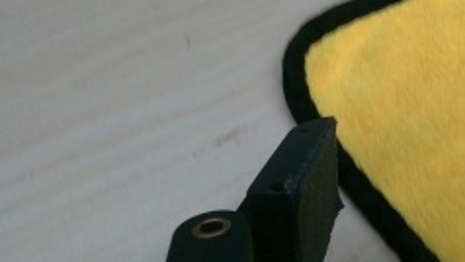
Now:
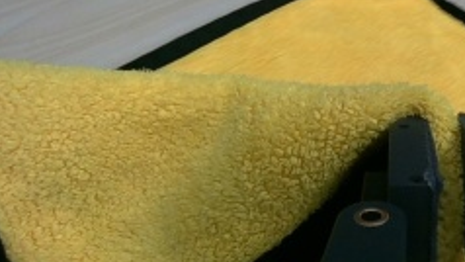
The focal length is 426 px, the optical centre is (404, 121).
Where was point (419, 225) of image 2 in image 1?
on the gripper
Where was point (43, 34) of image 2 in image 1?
out of view
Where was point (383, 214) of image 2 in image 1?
on the gripper
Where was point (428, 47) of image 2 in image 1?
out of view
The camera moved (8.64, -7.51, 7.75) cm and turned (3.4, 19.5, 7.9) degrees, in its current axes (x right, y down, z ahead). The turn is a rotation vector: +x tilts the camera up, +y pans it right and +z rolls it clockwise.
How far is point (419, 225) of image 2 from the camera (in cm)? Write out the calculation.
In image 1: it moves with the camera, so can't triangulate
Depth ≈ 7.8 cm
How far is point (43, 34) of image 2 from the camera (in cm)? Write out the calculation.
In image 1: out of view, so can't triangulate
Depth ≈ 18.3 cm
